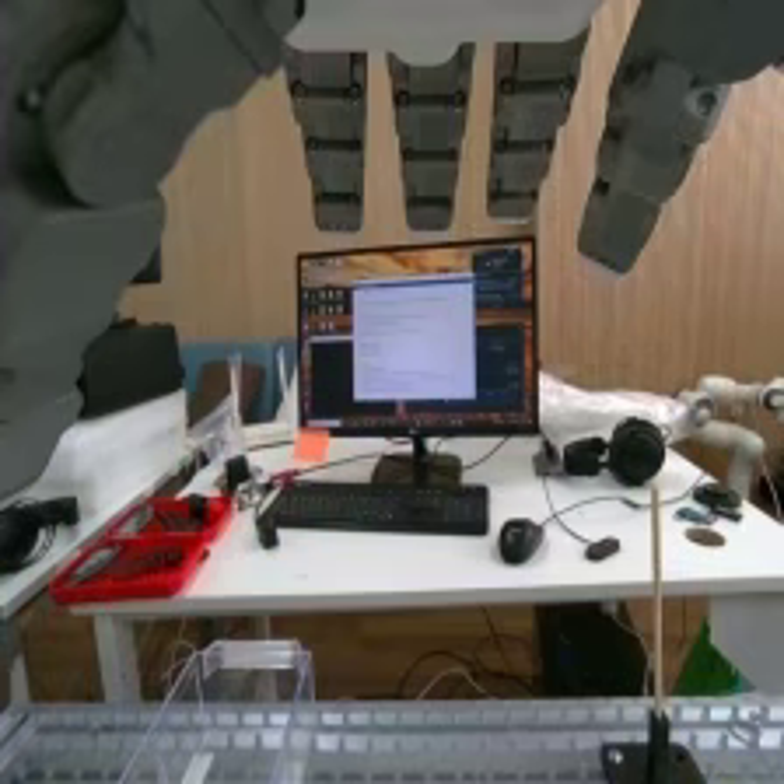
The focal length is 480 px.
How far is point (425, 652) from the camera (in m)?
1.69
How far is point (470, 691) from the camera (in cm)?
154.3
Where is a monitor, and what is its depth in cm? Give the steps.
Pixel: (421, 341)
Endpoints: (299, 346), (533, 336)
Apparent span = sqrt((533 - 299)^2 + (346 - 336)^2) = 234 px
True span: about 51.9 cm
Distance = focal length * true span / apparent span = 480 * 51.9 / 234 = 106.5 cm
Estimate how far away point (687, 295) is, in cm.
245.1
